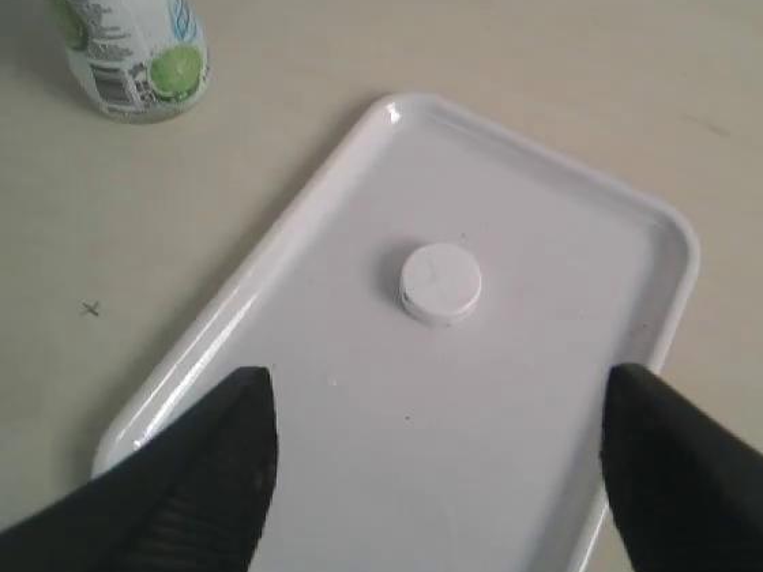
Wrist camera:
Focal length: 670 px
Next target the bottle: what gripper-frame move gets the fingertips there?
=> 5.8 inches left, 1.7 inches up, 9.6 inches forward
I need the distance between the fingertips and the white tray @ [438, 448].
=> approximately 7.4 inches
